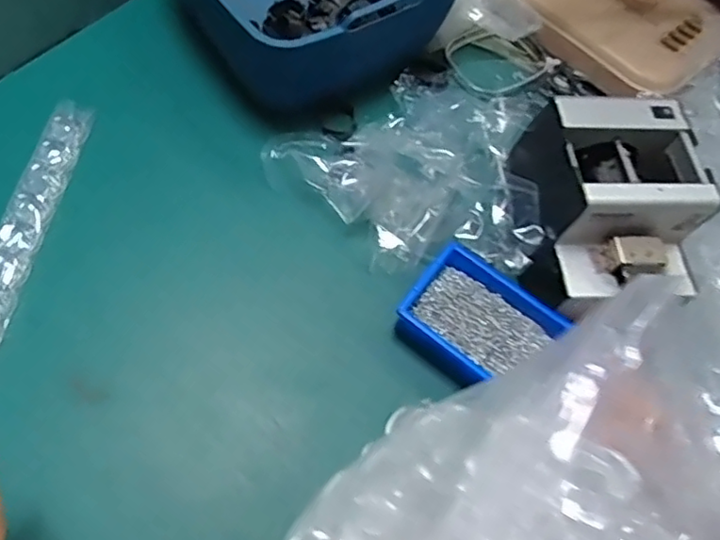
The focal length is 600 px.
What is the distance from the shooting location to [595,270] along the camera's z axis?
1.892 feet

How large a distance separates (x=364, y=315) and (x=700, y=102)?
44.2 cm

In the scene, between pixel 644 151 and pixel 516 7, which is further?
pixel 516 7

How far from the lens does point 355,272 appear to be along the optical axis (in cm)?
61.7

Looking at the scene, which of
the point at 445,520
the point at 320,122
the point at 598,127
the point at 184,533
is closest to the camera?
the point at 445,520

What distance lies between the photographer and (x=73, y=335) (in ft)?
1.844

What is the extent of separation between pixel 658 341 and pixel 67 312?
1.804 feet

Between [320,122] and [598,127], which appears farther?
[320,122]

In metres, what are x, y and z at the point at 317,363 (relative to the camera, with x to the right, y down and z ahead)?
(-0.042, 0.088, 0.577)

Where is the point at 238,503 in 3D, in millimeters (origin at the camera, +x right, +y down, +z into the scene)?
(-102, 192, 504)

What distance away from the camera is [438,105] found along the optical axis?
27.39 inches

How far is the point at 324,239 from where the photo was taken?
627 millimetres

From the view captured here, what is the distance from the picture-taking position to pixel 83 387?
0.540 m

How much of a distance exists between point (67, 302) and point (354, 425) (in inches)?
11.96

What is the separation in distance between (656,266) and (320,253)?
305 mm

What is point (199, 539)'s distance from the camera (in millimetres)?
488

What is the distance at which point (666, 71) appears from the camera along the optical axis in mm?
738

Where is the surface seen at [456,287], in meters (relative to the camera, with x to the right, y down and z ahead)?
(0.092, 0.016, 0.604)

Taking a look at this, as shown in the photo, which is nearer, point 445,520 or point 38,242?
point 445,520

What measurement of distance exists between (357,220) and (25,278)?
336 mm

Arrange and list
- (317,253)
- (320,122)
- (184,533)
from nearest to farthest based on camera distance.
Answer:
(184,533)
(317,253)
(320,122)

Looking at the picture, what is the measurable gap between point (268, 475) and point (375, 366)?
0.455ft

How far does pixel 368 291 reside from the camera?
0.611 meters
